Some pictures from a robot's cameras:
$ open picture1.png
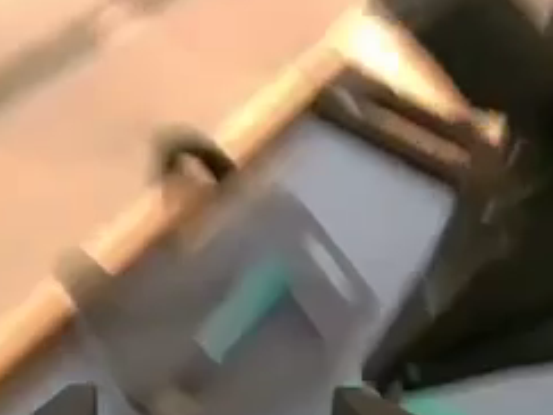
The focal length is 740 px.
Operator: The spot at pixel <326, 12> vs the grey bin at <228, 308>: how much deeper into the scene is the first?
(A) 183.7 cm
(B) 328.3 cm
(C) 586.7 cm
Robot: A
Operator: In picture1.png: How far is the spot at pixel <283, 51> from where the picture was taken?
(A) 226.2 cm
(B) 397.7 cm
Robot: A
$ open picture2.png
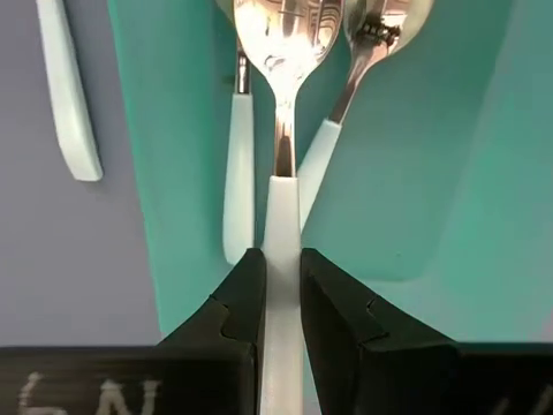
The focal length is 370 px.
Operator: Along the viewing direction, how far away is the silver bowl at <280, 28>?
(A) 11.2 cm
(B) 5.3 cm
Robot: A
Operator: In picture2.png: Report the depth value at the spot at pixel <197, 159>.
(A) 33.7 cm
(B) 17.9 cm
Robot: B
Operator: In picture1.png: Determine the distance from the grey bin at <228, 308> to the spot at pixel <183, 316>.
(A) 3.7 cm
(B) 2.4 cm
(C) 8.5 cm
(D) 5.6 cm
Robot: A
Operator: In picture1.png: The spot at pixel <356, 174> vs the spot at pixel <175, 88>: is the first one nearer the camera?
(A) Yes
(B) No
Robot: A
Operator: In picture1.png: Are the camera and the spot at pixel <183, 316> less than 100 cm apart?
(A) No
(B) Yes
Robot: B
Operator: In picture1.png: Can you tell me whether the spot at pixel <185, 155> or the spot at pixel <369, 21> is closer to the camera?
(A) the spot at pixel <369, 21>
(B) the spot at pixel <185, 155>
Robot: B
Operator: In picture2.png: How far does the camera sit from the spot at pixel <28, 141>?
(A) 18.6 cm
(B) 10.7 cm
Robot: A
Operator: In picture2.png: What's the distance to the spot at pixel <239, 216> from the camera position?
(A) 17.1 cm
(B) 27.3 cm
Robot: A
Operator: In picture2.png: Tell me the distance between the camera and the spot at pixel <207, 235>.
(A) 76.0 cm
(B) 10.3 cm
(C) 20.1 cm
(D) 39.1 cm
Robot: C
